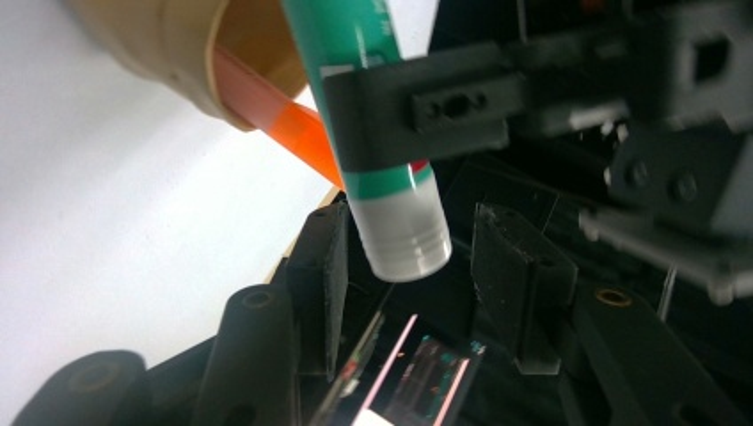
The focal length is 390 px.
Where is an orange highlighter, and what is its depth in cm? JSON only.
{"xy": [260, 103], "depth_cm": 14.4}
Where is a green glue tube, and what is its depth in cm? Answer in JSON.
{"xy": [343, 36], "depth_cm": 7.4}
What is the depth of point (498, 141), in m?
0.075
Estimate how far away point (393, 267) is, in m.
0.096
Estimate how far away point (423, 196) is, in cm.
9.1
